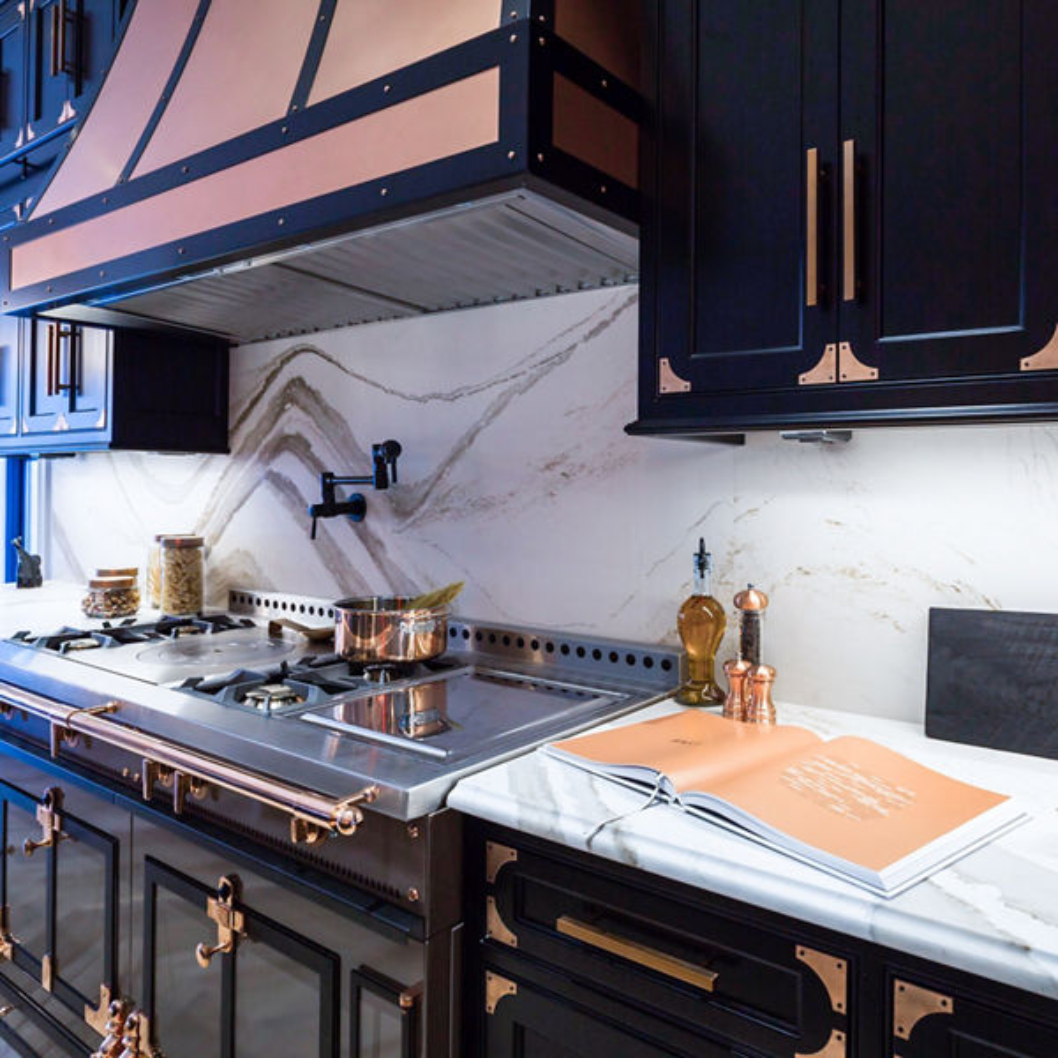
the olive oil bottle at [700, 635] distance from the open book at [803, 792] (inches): 19.4
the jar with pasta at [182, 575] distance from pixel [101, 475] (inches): 30.6
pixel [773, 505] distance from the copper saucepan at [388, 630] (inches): 27.5
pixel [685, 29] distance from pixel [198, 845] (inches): 56.9
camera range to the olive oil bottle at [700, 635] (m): 1.999
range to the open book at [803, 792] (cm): 153.7
